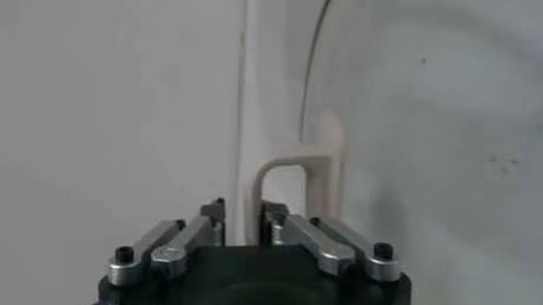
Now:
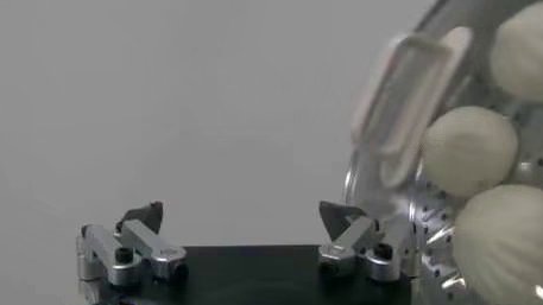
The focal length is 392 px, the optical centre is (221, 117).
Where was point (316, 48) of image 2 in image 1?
out of view
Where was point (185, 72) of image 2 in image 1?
out of view
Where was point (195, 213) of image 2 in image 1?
[10, 6]
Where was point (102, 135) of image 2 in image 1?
out of view
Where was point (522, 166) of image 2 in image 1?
out of view
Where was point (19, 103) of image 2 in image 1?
out of view
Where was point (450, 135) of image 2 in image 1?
out of view
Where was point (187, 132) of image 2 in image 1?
out of view
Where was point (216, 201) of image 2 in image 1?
out of view
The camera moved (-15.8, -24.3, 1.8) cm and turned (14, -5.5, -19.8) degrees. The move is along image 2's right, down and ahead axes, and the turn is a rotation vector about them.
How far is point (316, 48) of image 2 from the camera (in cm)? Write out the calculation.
In image 1: out of view, so can't triangulate
Depth by eye ≈ 59.3 cm
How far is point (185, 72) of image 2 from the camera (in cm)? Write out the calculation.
In image 1: out of view, so can't triangulate
Depth by eye ≈ 58.4 cm
